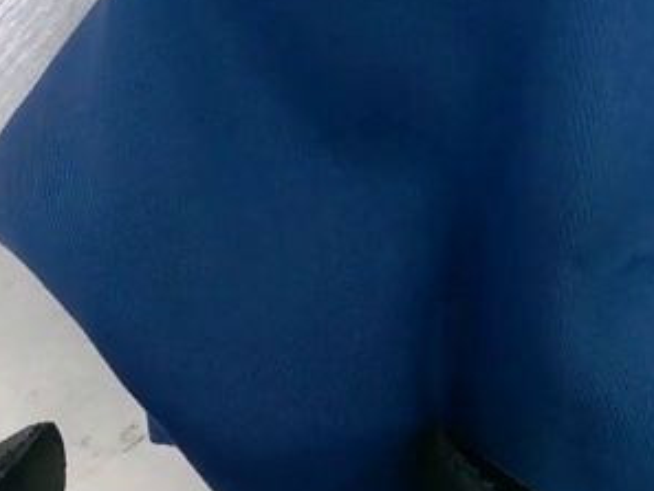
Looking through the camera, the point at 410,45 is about 0.14 m away.
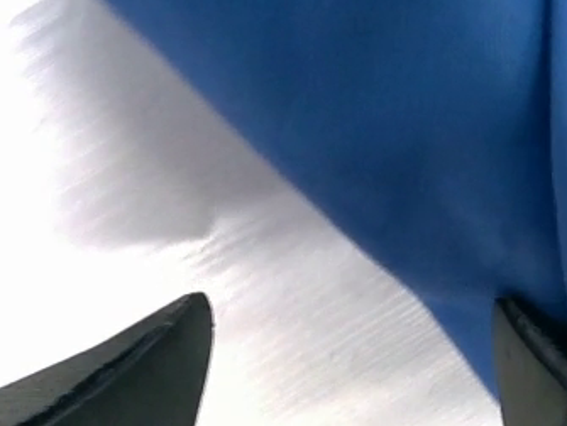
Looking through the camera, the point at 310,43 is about 0.12 m away.
